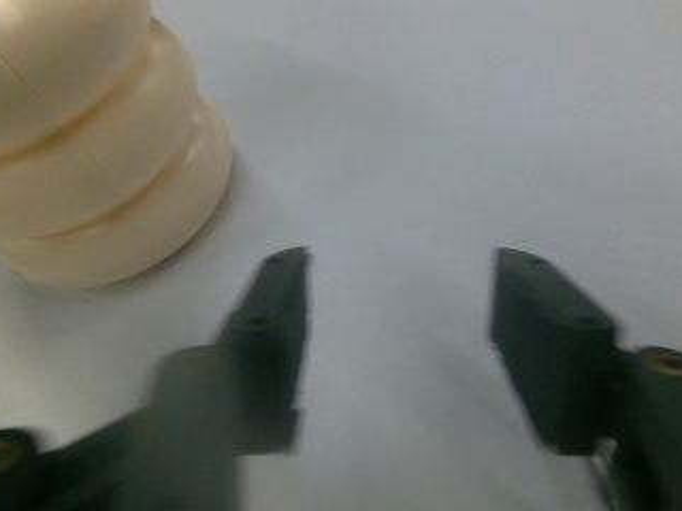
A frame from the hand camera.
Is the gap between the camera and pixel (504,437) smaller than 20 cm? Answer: Yes.
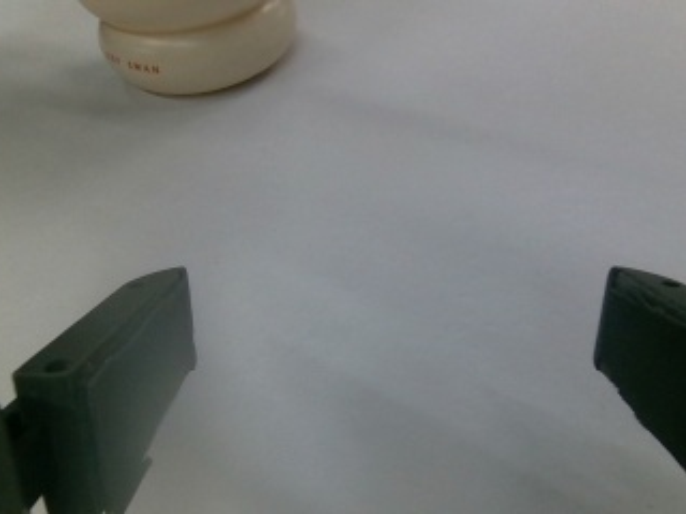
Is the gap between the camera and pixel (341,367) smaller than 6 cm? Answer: No.
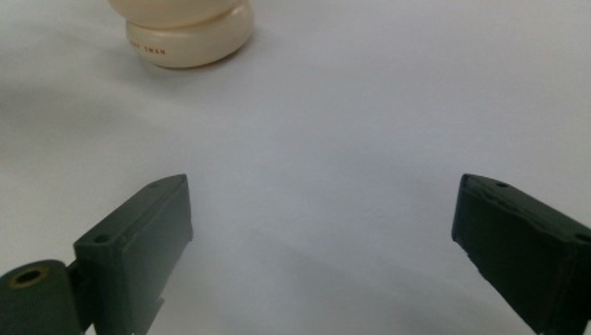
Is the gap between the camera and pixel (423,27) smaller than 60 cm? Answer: Yes.
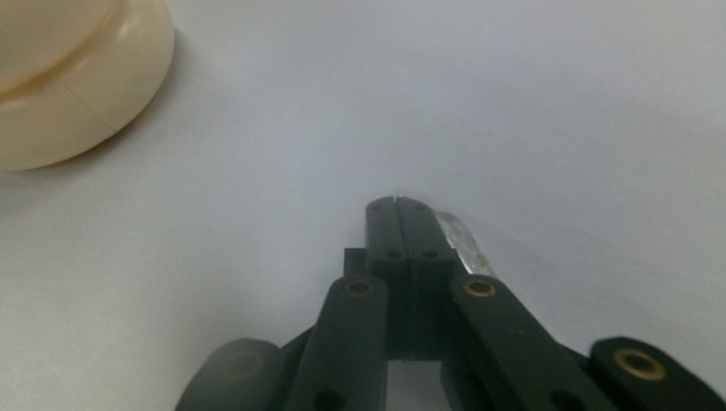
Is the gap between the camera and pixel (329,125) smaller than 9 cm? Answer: No.
